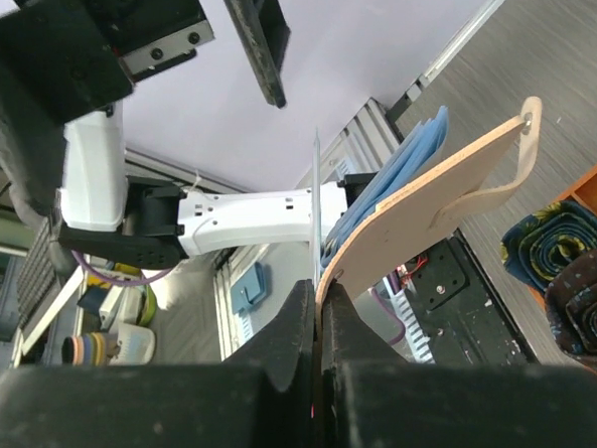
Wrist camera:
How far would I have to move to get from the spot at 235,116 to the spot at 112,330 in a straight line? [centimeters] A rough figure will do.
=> 323 centimeters
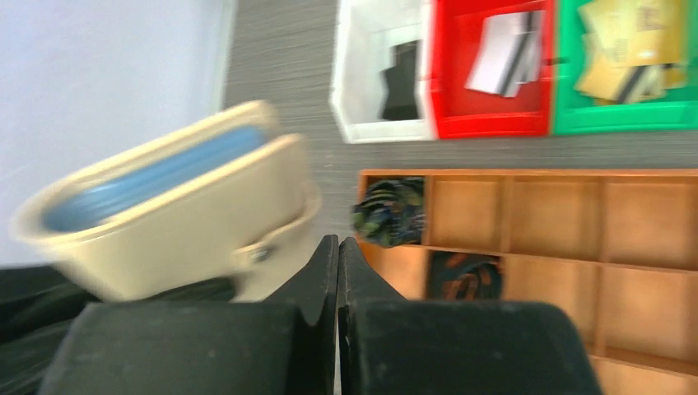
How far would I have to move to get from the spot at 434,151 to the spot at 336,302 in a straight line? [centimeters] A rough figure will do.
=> 40 centimeters
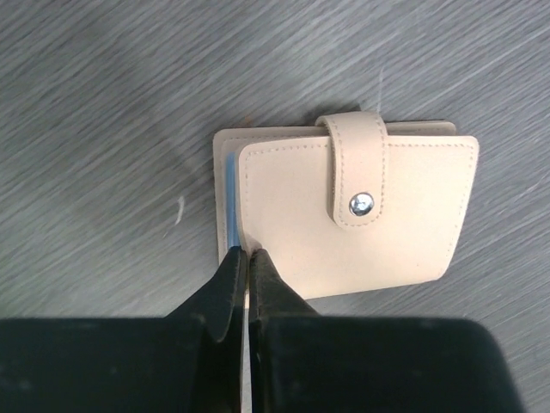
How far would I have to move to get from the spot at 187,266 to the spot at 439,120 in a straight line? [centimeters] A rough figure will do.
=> 13 centimeters
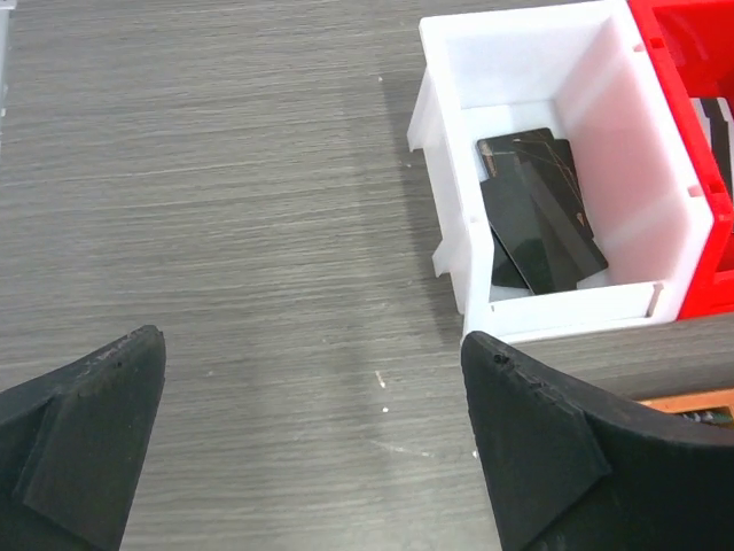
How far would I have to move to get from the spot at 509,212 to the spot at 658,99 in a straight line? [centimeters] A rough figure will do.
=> 10 centimeters
